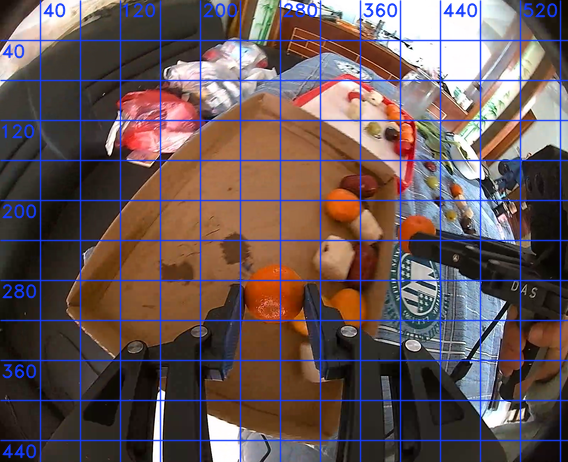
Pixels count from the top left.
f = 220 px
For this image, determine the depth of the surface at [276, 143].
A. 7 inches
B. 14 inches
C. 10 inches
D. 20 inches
C. 10 inches
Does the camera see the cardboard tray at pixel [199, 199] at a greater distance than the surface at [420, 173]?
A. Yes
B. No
B. No
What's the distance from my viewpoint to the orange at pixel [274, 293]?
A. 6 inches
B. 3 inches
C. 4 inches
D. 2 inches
C. 4 inches
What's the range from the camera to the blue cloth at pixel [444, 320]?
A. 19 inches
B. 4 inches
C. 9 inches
C. 9 inches
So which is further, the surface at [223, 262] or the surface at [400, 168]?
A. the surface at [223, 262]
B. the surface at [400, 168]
B. the surface at [400, 168]
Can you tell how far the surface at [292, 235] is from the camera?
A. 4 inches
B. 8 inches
B. 8 inches
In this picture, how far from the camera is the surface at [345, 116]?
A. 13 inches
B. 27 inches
A. 13 inches
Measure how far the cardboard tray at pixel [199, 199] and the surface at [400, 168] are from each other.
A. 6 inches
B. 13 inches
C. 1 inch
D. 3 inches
B. 13 inches
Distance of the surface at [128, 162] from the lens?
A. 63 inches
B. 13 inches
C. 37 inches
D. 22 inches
D. 22 inches
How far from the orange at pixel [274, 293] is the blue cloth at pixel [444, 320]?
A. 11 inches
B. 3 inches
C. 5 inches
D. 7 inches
A. 11 inches
